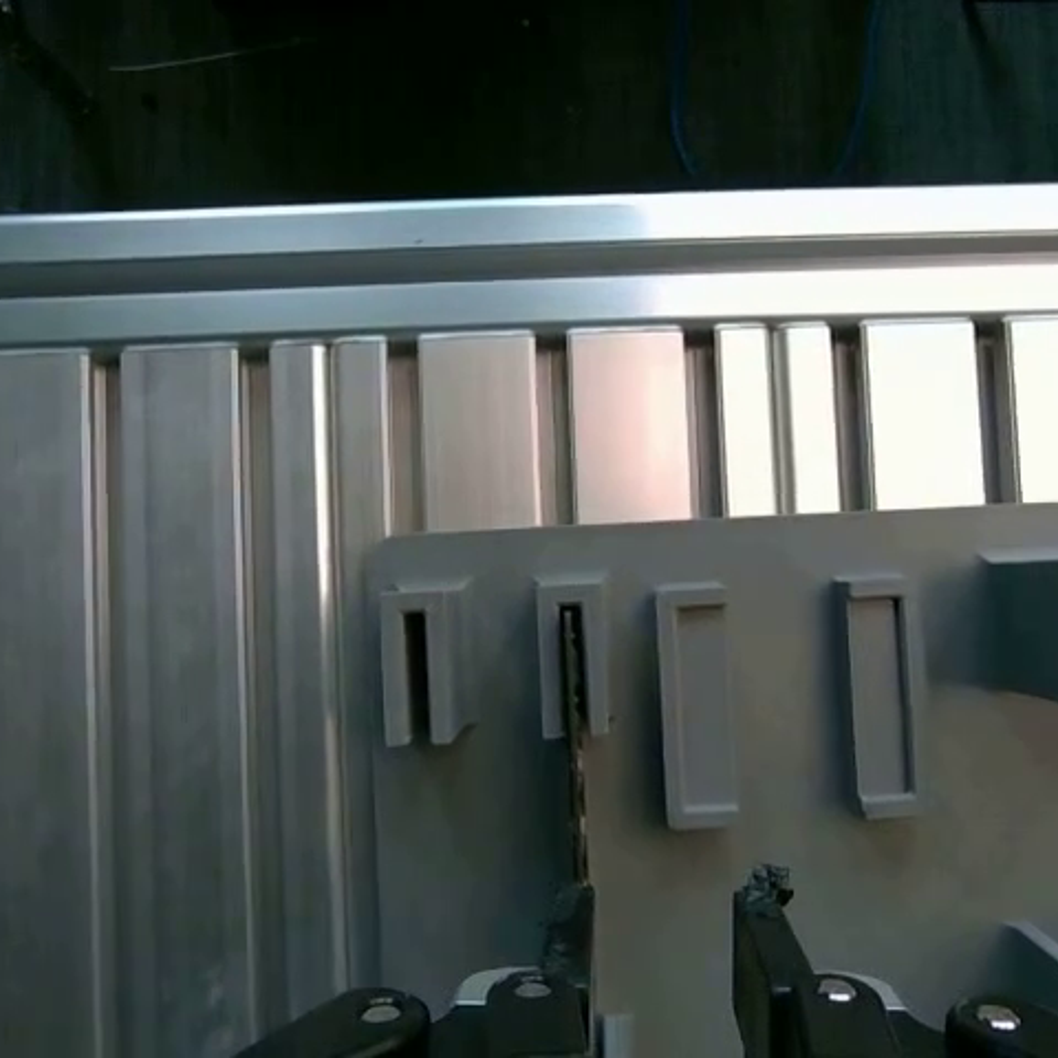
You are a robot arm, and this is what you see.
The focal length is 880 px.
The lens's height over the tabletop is 23.0 centimetres.
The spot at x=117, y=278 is 0.0 centimetres above the tabletop.
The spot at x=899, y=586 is 1.8 centimetres above the tabletop.
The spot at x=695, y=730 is 1.6 centimetres above the tabletop.
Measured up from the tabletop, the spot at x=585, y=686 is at 2.6 centimetres.
